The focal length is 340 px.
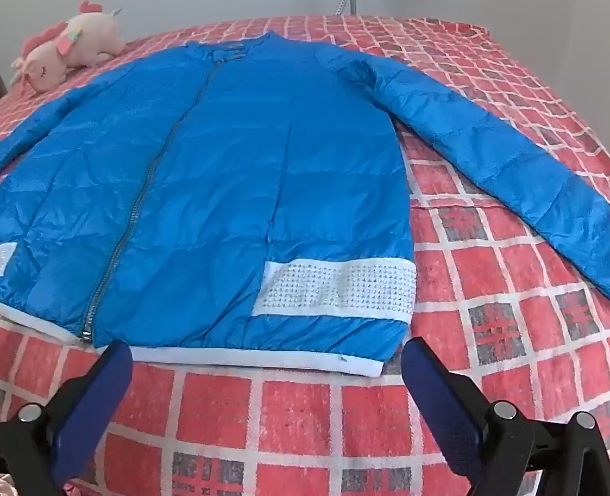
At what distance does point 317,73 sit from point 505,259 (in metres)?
0.337

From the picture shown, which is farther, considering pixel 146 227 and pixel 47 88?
pixel 47 88

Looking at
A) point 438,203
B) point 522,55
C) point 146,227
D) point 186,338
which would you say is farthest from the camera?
point 522,55

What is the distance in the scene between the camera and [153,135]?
0.318 metres

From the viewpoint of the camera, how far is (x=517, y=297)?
0.217 metres

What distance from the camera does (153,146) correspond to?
0.304m

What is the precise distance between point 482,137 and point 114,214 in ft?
1.255

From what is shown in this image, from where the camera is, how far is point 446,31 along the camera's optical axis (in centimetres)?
67.4

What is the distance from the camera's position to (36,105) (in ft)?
1.659

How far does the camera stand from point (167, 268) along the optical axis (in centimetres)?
21.4

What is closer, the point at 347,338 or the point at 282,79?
the point at 347,338

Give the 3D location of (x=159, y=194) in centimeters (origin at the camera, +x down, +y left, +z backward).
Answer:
(-4.4, 12.0, -25.7)

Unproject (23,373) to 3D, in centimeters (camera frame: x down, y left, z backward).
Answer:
(9.5, 20.6, -16.9)

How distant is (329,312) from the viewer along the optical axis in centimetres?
19.1

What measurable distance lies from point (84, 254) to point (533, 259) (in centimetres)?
37.0

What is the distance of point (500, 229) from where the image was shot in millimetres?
259

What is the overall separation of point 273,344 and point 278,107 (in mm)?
254

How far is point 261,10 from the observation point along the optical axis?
1035 mm

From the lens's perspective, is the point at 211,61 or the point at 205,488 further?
the point at 211,61

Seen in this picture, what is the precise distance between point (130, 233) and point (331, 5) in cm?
121.0

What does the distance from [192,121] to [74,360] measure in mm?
262

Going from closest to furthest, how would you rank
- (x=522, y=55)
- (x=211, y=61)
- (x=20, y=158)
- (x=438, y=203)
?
(x=438, y=203) → (x=20, y=158) → (x=211, y=61) → (x=522, y=55)

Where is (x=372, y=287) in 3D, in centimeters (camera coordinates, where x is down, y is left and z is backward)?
(2.4, -4.1, -19.7)
